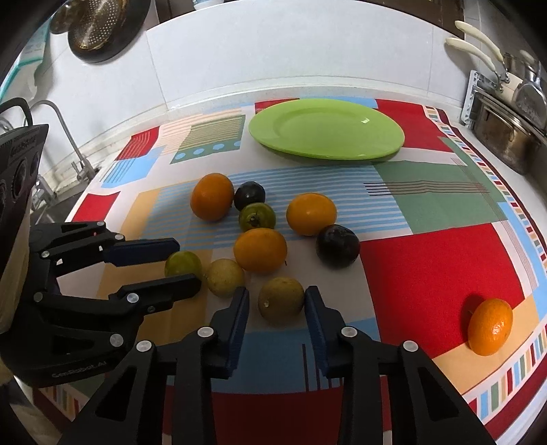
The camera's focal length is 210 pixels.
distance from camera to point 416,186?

Estimated at 187 mm.

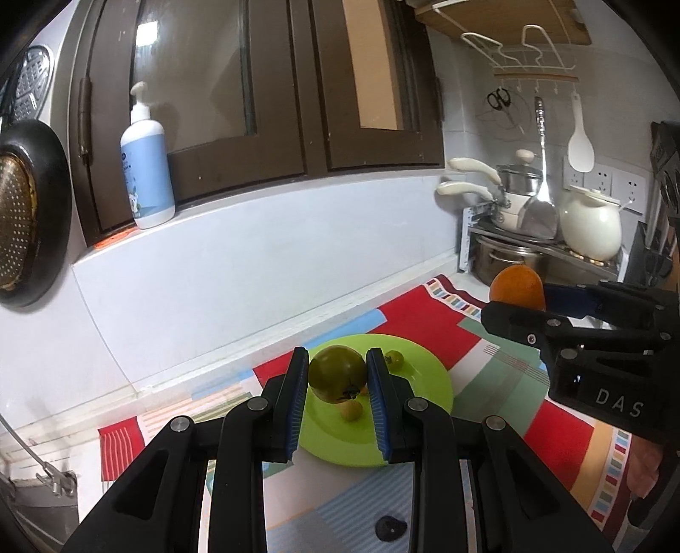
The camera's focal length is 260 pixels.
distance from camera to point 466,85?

Estimated at 438 mm.

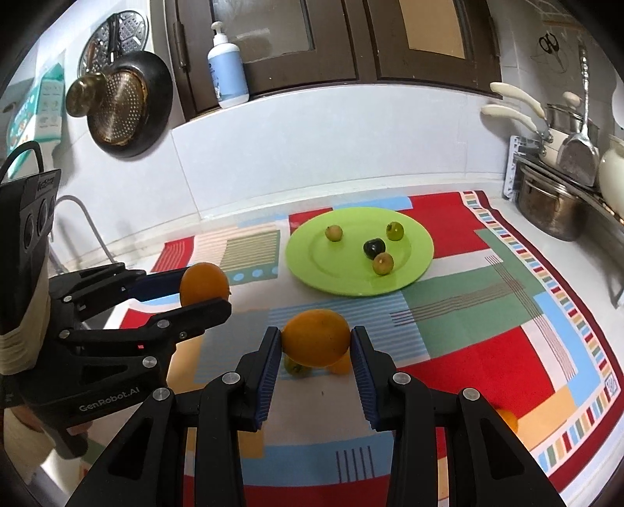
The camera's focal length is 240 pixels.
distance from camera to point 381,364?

Estimated at 86 mm.

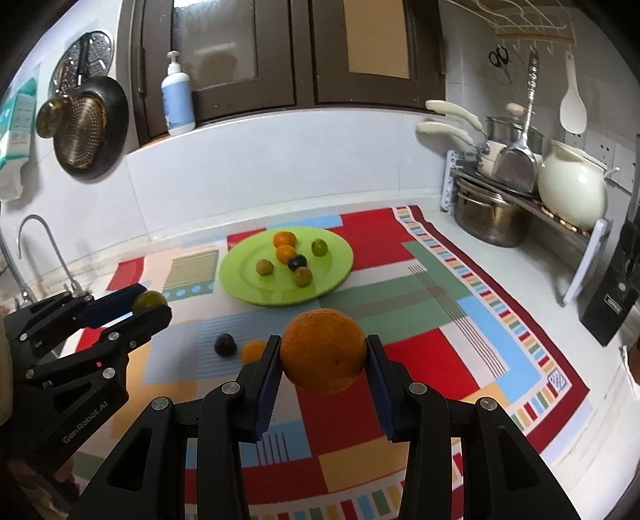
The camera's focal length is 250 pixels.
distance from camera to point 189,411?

Estimated at 63 mm.

